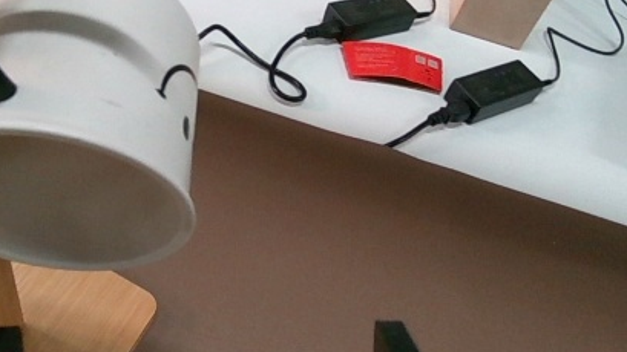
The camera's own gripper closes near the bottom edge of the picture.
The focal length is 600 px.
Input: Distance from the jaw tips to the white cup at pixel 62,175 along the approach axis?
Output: roughly 54 mm
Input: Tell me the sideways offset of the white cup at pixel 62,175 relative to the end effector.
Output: left by 54 mm
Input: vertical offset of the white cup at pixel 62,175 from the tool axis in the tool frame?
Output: up by 35 mm
